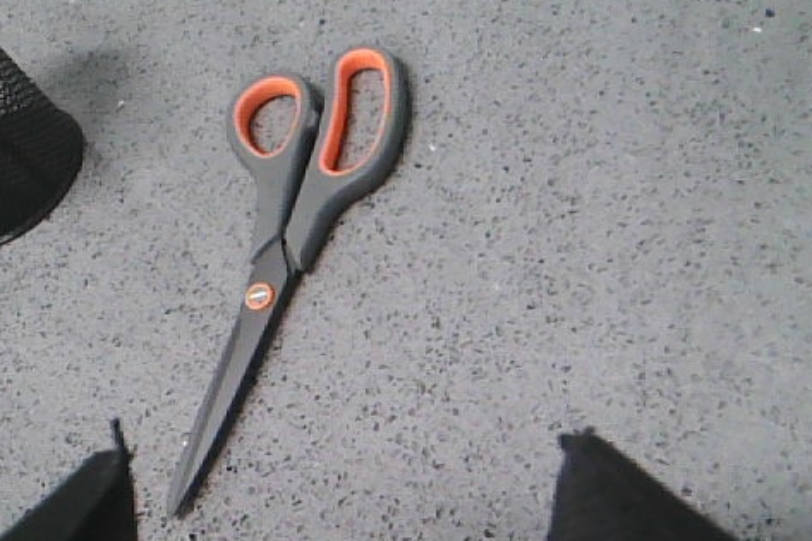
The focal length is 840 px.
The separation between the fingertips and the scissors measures 8.6in.
